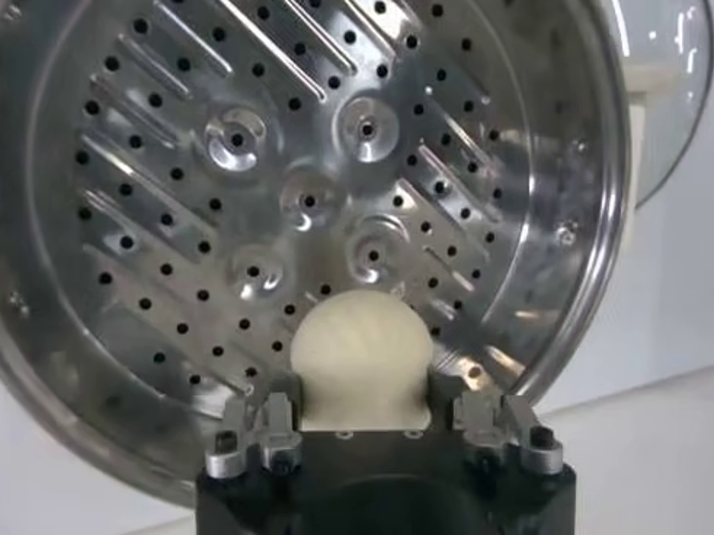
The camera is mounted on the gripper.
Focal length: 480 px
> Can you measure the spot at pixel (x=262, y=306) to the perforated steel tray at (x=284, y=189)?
6.9 centimetres
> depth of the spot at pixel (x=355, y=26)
25.6 centimetres
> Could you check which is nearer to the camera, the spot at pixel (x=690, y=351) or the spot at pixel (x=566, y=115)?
the spot at pixel (x=566, y=115)
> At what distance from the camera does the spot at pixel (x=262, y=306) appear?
28.1 centimetres
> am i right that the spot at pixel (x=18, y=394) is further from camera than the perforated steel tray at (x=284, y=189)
no
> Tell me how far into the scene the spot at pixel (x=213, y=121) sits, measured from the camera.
25.0 centimetres
